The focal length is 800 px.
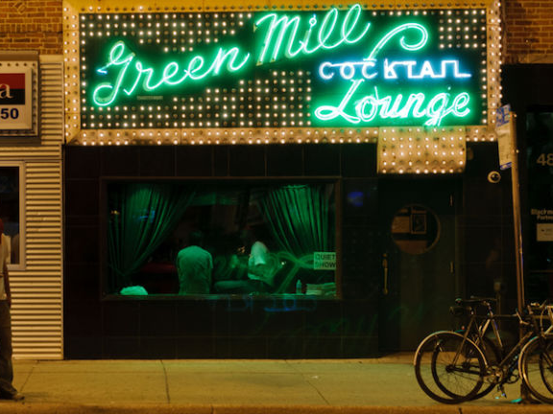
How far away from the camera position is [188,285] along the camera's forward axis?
1061cm

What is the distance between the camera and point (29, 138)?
407 inches

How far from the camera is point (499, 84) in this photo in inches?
418

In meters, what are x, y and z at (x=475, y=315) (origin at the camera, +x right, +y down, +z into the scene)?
(1.98, 1.09, 8.03)

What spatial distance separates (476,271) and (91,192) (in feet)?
16.9

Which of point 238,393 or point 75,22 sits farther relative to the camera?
point 75,22

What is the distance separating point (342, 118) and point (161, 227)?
280cm

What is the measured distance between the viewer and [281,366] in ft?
32.8

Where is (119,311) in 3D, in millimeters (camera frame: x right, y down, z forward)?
(-2037, 1365, 10300)

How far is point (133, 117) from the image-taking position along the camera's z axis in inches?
409

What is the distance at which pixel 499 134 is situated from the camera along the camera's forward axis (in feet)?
28.4

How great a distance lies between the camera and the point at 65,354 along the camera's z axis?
1028 centimetres

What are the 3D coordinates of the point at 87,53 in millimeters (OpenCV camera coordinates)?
(-2476, -2023, 10402)

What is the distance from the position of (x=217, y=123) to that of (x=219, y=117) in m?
0.08

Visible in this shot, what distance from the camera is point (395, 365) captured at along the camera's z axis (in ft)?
33.2

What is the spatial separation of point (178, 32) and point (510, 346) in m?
6.12

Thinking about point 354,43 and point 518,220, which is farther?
point 354,43

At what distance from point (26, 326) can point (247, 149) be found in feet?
12.1

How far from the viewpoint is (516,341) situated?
10.9 m

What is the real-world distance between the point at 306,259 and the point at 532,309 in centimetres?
343
